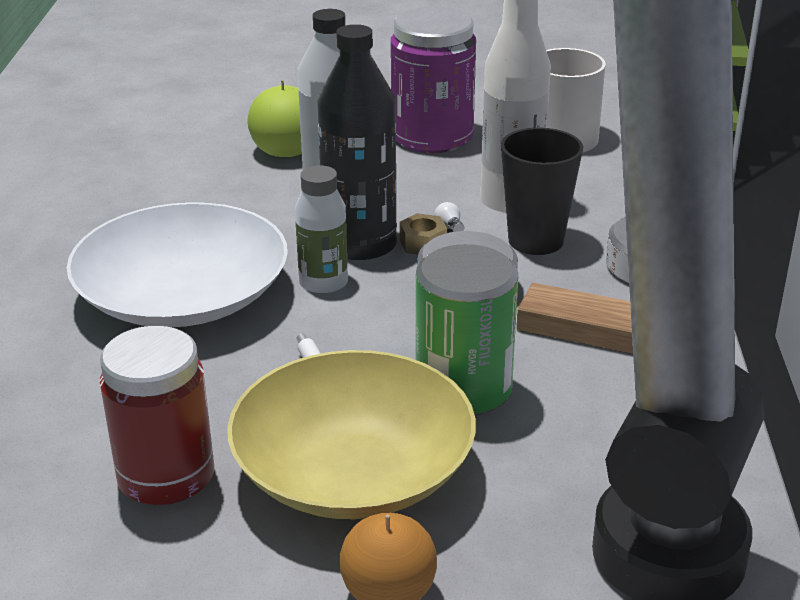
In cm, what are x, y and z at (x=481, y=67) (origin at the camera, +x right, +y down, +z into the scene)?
(9.7, -27.6, 147.8)

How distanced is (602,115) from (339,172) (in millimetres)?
412

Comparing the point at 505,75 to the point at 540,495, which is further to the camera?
the point at 505,75

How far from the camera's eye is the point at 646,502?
0.74 meters

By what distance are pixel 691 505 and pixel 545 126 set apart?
51.5 centimetres

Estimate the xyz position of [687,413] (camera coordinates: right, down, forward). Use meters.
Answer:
(0.164, 0.065, 0.710)

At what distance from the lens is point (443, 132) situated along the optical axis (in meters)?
1.27

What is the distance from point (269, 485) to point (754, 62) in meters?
2.60

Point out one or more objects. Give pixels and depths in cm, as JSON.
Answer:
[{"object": "nut", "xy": [420, 231], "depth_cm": 114.5}, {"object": "jar", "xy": [157, 415], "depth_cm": 80.2}]

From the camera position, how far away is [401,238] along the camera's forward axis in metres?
1.14

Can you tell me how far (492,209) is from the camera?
1192mm

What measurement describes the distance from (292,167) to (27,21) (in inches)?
20.08

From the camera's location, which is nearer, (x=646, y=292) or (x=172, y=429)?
(x=646, y=292)

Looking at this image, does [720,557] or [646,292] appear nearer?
[646,292]

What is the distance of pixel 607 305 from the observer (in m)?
1.01

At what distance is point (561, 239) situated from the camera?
3.685 ft

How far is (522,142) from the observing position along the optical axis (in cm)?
111.9

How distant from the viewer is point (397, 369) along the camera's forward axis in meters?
0.92
